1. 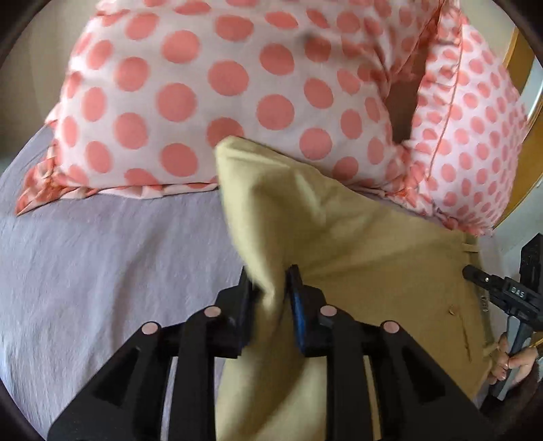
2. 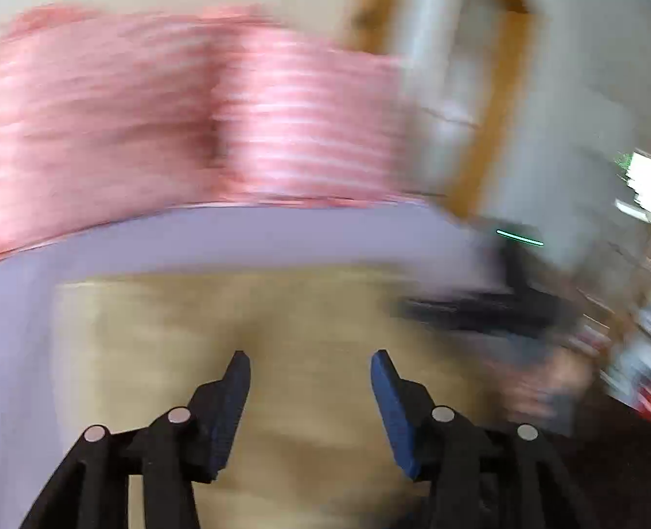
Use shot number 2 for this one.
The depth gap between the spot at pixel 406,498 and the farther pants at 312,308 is 0.153 m.
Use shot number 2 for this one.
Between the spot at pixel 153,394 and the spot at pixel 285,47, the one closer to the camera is the spot at pixel 153,394.
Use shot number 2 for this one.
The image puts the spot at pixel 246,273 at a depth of 0.329 m.
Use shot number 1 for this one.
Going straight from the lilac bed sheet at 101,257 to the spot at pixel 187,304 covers 0.075 m.
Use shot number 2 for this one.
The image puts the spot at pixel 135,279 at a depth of 0.274 m.
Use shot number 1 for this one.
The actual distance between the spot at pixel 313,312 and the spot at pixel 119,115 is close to 0.172 m.
